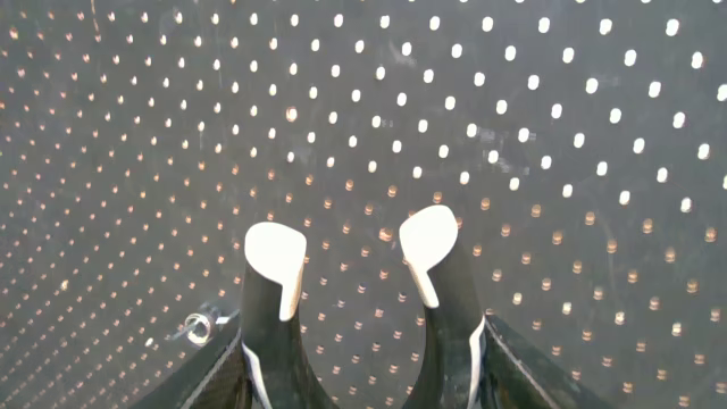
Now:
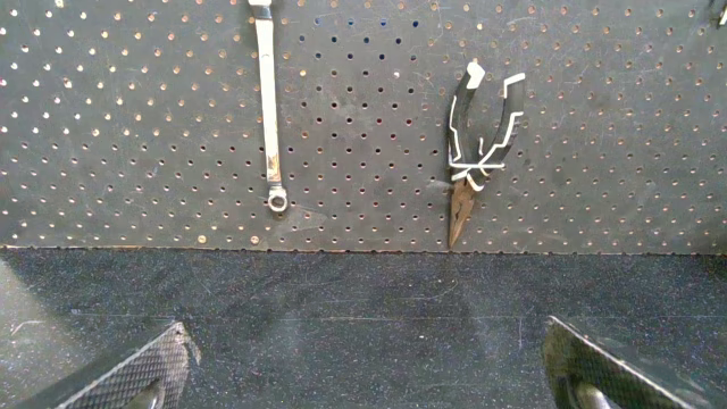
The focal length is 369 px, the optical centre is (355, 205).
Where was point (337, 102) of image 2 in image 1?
out of view
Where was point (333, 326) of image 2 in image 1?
out of view
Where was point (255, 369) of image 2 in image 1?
out of view
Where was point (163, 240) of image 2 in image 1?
out of view
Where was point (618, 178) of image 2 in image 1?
out of view
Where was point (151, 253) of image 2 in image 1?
out of view
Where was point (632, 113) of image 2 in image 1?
out of view
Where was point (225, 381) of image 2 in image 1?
out of view
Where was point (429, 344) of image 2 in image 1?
out of view
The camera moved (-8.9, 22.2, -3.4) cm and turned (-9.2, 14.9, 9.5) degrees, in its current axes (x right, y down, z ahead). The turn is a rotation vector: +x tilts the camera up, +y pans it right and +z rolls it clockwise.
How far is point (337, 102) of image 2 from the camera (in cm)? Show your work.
In image 1: out of view, so can't triangulate
Depth ≈ 31.5 cm
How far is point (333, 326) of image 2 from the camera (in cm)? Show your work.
In image 1: out of view, so can't triangulate
Depth ≈ 29.3 cm
